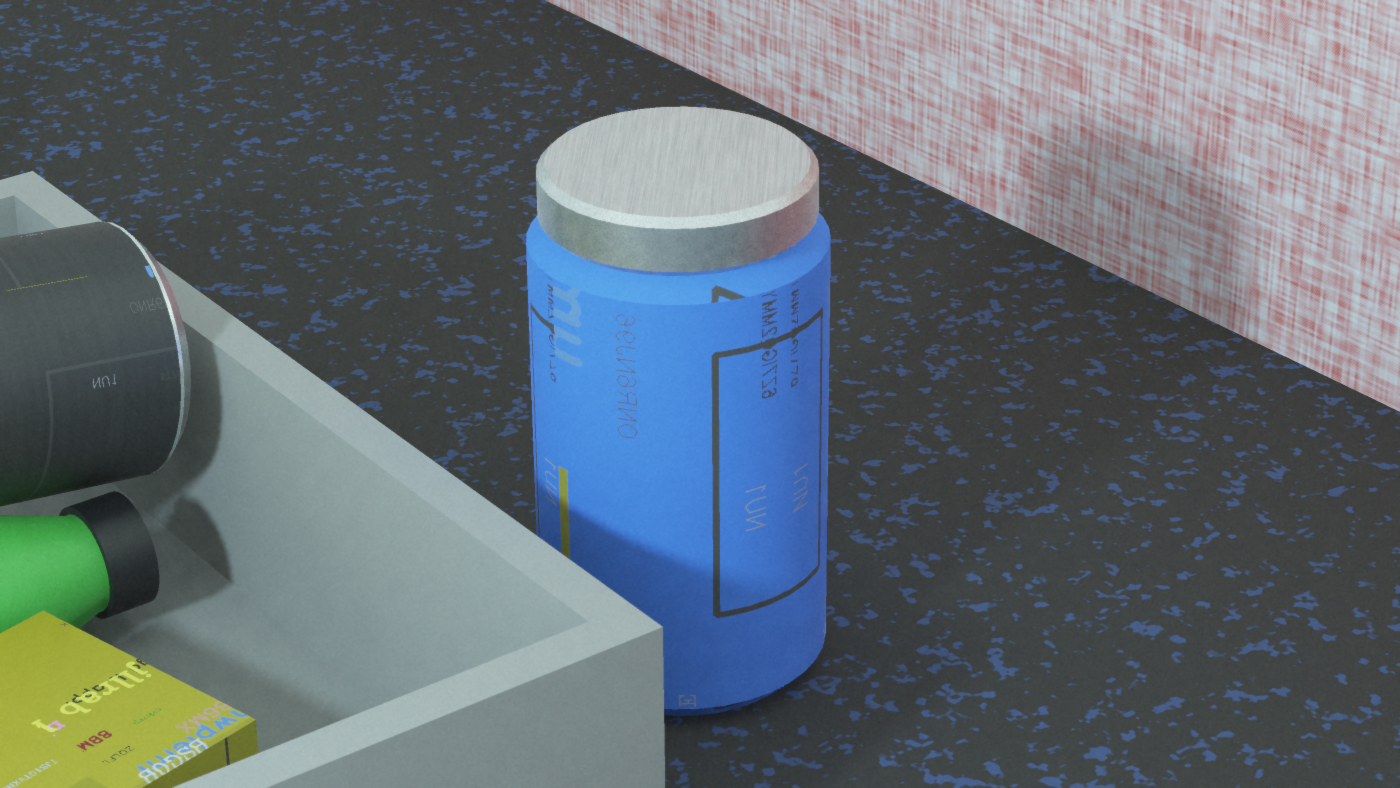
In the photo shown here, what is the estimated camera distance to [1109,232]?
1034 millimetres

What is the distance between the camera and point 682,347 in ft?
2.52

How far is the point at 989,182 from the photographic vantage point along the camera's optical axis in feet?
3.52

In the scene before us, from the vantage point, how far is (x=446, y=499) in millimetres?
769

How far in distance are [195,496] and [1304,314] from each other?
13.04 inches

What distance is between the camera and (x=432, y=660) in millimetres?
790

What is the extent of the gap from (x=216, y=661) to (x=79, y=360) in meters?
0.09

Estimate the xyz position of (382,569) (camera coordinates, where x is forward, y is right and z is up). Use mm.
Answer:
(798, -76, -42)

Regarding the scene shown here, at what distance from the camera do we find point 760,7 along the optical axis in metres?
1.14

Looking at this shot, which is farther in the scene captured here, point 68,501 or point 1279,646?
point 68,501

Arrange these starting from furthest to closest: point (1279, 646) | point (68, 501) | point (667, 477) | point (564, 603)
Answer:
point (68, 501) > point (1279, 646) > point (667, 477) > point (564, 603)

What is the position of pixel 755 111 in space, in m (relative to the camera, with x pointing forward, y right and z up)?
(1.151, 0.019, 0.098)

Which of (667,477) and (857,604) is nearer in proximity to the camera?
(667,477)

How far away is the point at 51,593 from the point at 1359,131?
0.39 meters

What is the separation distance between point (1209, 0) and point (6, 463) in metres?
0.38

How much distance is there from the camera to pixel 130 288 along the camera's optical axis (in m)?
0.82

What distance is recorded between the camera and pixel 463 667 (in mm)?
778

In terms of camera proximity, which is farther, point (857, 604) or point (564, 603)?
point (857, 604)

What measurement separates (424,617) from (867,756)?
0.373 ft

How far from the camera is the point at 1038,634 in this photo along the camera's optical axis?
33.65 inches

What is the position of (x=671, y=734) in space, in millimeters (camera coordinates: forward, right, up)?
(816, -7, -84)

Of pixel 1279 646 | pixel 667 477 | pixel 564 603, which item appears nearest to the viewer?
pixel 564 603

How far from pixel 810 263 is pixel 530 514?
0.536 feet
